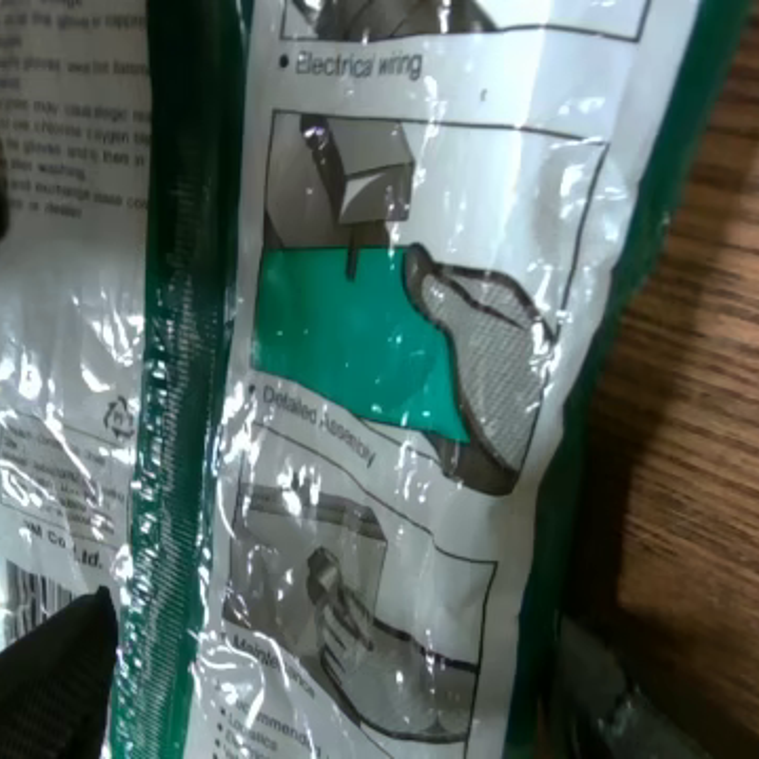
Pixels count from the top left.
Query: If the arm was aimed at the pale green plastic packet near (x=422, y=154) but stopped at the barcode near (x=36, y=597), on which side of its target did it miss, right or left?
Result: left
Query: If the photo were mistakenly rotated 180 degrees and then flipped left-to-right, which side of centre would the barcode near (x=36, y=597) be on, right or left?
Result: left
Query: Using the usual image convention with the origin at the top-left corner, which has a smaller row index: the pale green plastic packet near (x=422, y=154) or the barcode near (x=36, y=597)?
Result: the pale green plastic packet
